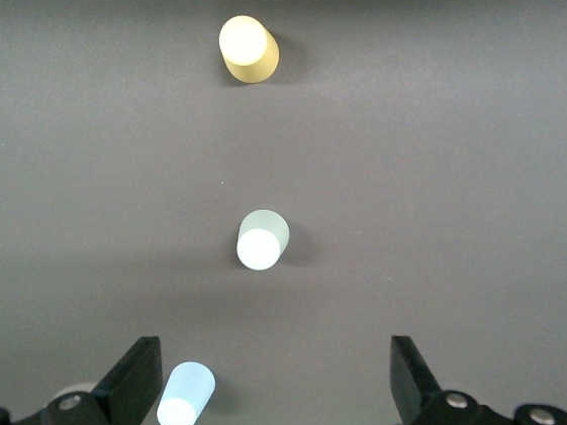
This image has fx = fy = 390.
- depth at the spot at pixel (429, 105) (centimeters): 54.7
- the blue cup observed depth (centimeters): 57.0
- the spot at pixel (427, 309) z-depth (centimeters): 60.7
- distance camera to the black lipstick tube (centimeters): not found
